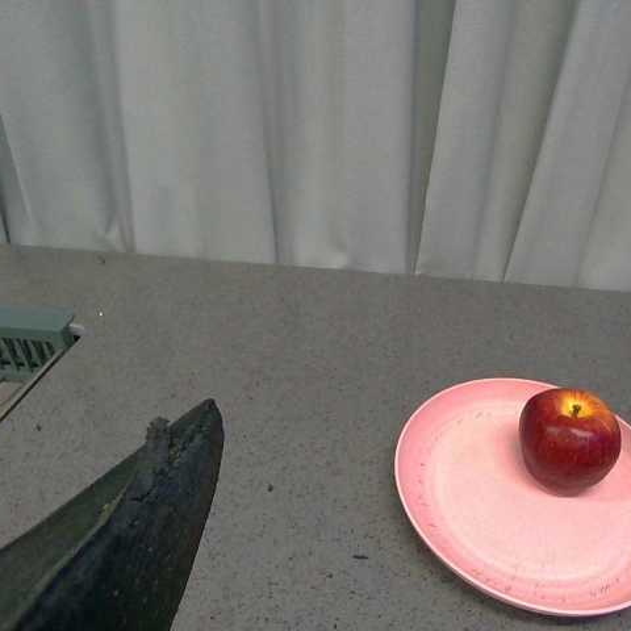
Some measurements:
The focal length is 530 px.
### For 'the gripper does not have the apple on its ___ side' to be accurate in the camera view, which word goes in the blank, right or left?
left

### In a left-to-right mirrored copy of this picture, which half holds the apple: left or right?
left

